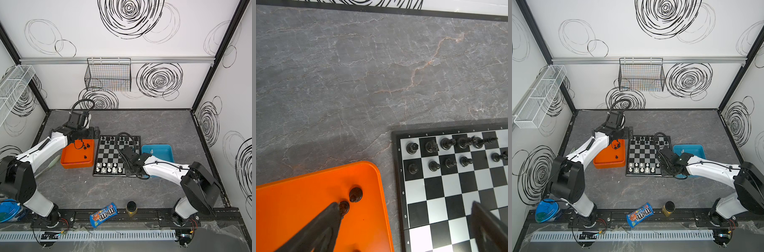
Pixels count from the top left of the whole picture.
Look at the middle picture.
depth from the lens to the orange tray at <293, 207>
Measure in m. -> Approx. 0.226 metres.
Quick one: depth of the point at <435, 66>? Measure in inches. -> Approx. 11.4 inches.
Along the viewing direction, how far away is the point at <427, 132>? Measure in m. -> Approx. 0.240 metres.
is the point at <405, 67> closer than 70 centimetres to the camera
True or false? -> True.
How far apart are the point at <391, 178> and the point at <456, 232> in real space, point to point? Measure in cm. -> Approx. 13.1 centimetres.
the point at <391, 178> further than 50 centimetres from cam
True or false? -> False.
